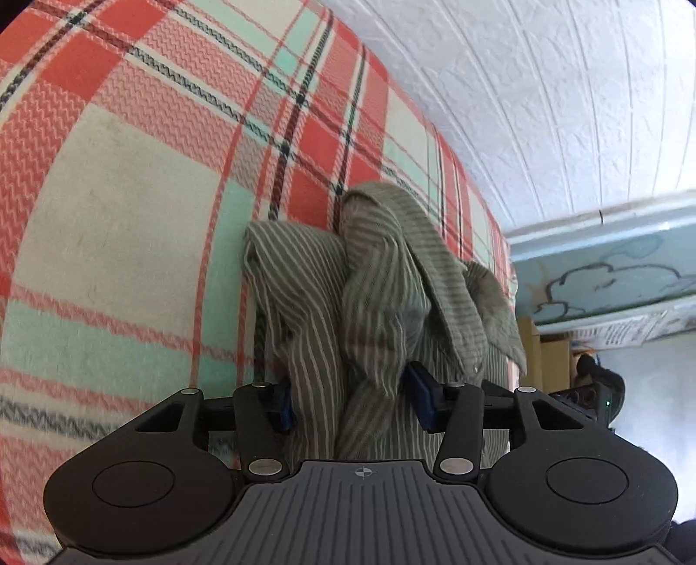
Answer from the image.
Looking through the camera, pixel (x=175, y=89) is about 12 centimeters away.
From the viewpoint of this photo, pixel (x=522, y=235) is 72 centimeters away.
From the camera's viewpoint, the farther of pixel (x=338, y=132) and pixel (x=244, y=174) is pixel (x=338, y=132).
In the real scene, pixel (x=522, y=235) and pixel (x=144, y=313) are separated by 79 centimeters, point to point.
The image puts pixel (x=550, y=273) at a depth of 89 centimeters.
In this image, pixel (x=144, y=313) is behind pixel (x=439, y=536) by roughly 6 centimeters.
